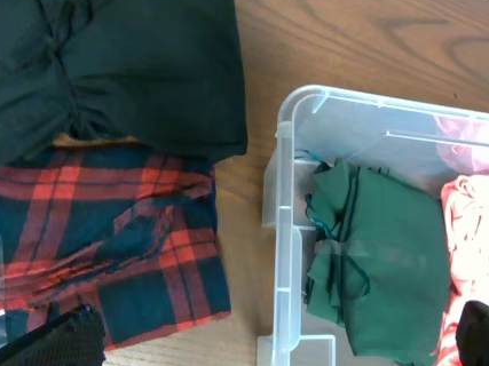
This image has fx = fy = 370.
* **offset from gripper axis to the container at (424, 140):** 0.132 m right, 0.031 m down
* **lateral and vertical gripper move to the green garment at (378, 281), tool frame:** 0.091 m right, 0.139 m down
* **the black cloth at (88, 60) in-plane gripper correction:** 0.151 m left, 0.035 m up
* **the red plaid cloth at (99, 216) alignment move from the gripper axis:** 0.140 m left, 0.078 m down
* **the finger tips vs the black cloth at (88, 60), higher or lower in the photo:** lower
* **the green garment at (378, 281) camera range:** 0.320 m
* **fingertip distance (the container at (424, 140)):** 0.276 m
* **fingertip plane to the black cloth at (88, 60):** 0.248 m
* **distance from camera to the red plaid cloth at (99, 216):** 0.298 m
